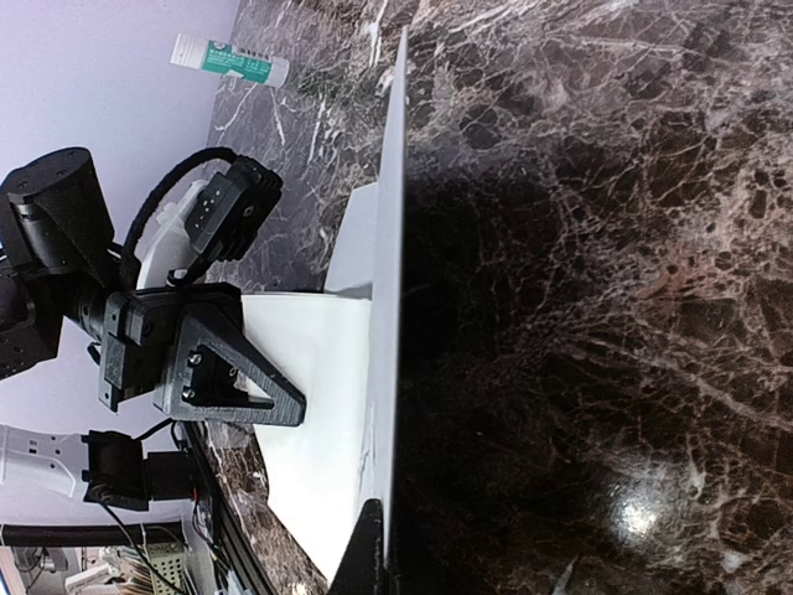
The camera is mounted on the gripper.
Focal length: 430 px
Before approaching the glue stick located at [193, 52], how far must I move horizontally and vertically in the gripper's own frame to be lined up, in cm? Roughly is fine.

14 cm to the left, 14 cm up

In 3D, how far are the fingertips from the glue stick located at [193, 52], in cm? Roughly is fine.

30 cm

